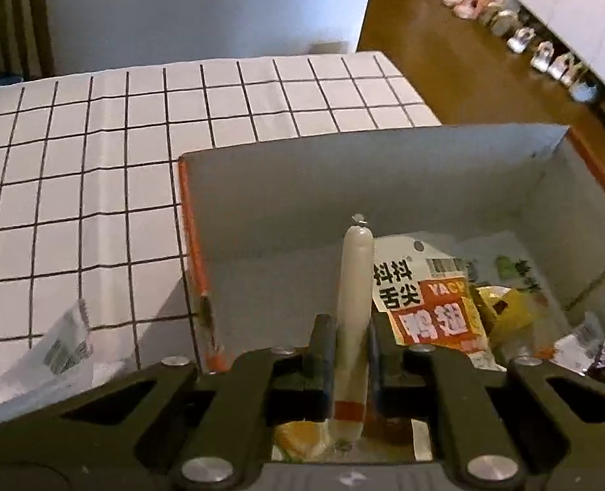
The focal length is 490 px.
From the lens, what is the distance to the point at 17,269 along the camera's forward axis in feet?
1.032

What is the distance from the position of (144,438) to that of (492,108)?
1935 mm

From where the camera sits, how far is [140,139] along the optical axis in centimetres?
40.0

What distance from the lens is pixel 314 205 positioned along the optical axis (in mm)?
315

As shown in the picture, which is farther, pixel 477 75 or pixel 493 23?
pixel 493 23

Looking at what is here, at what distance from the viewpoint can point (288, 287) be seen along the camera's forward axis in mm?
335

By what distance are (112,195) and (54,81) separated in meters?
0.176

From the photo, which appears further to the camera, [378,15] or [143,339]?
[378,15]

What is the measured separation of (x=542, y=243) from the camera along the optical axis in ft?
1.181

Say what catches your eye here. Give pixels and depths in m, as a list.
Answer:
- pale sausage stick [354, 297]: 0.136 m
- crumpled white wrapper [25, 369]: 0.260 m
- desk [31, 167]: 0.368 m
- big open box [382, 180]: 0.313 m

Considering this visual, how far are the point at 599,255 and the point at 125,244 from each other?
342 millimetres

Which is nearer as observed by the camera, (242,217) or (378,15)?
(242,217)

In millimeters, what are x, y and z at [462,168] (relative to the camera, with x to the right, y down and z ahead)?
(111, -53, 323)

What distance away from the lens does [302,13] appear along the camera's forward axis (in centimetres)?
113.5

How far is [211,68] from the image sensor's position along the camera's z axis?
46.7 cm

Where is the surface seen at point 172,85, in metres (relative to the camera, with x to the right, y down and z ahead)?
(-0.129, -0.153, 0.445)

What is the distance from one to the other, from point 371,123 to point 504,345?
24.2cm

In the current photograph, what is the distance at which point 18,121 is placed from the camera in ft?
1.301
